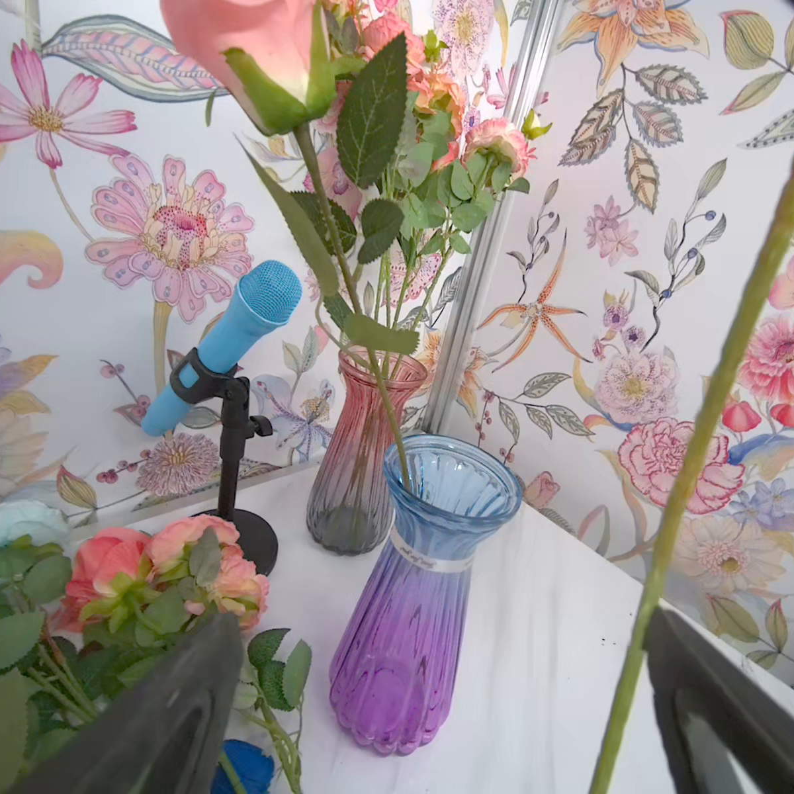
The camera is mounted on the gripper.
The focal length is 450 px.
If every pixel's x is replaced by image width minus x, does the blue microphone then sit to the left or right of the purple vase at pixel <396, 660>?
right
A guess about which side of the purple vase the blue microphone is on turned out correct. Which side was guessed, left or right?
left
Is it false that the black stand at pixel <220, 384> sits left of the photo's centre?
no
